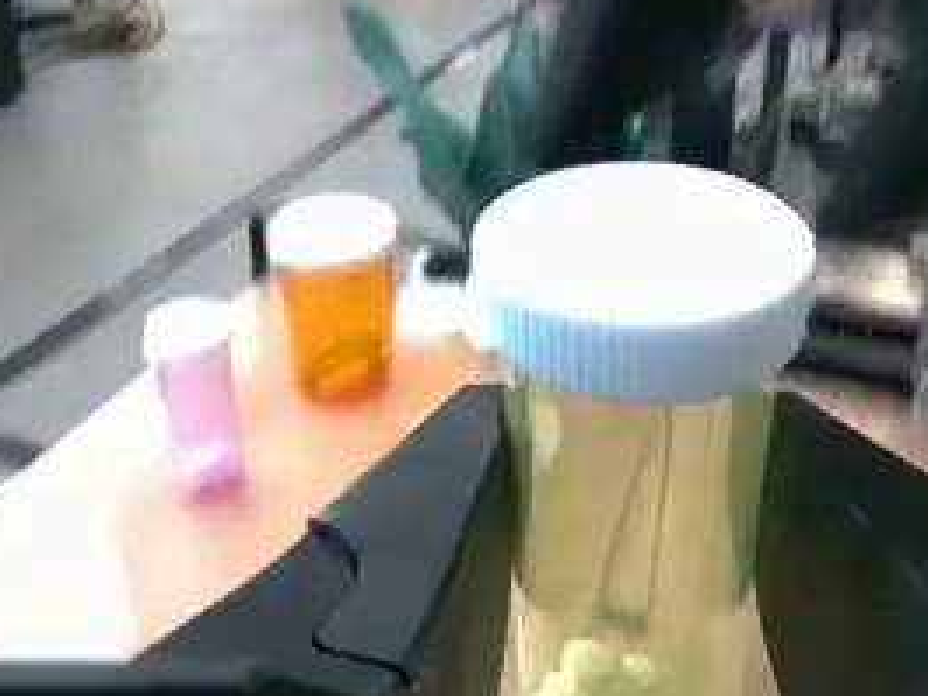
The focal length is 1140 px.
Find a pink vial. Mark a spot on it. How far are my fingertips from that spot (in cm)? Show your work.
Where the fingertips would meet: pixel (648, 445), depth: about 11.0 cm
Pink vial: pixel (190, 327), depth: about 36.1 cm
Ahead = object depth - fingertip depth = 36.1 - 11.0 = 25.1 cm
Right of the fingertips: about -12.2 cm
Down from the fingertips: about 0.6 cm
Total distance = sqrt(ahead^2 + right^2 + down^2) = sqrt(25.1^2 + (-12.2)^2 + 0.6^2) = 27.9 cm
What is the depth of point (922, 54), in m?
0.16
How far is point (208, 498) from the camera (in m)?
0.38
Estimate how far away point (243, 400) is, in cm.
43.1
